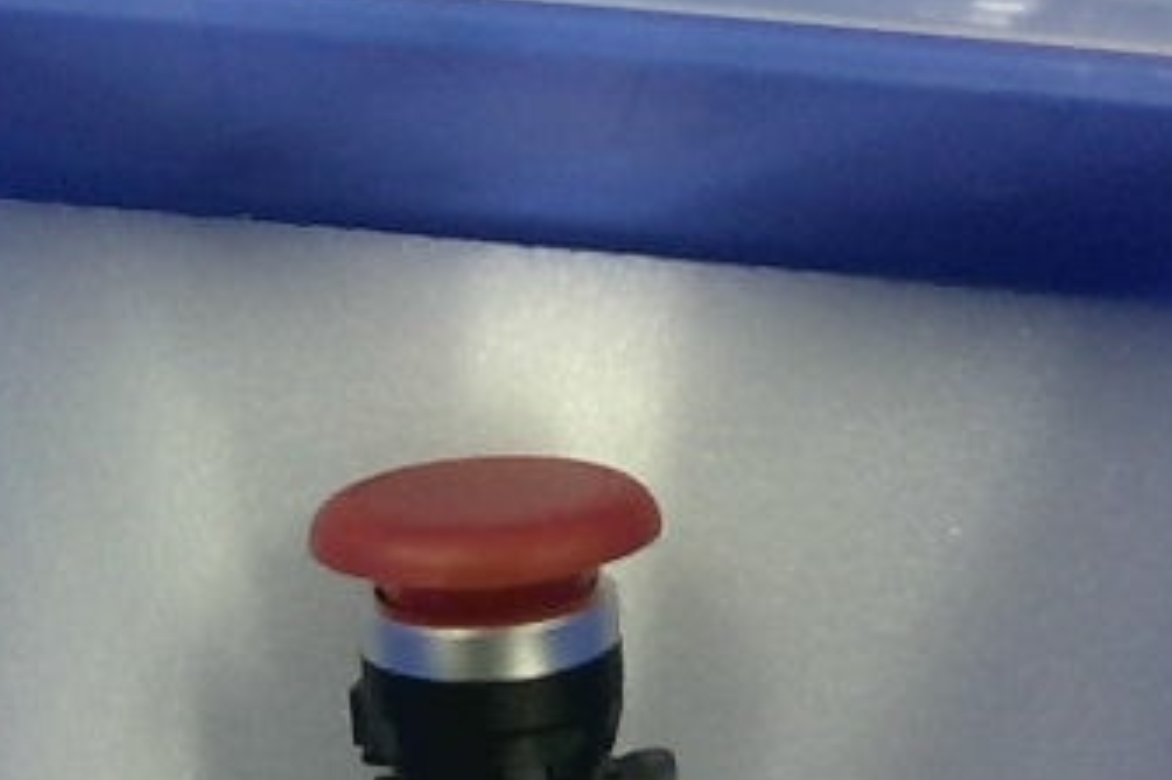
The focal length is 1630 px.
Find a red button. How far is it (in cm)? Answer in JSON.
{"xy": [491, 540], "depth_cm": 17.0}
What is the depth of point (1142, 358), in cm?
20.1
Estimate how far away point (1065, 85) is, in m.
0.159
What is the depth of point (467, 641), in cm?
16.9
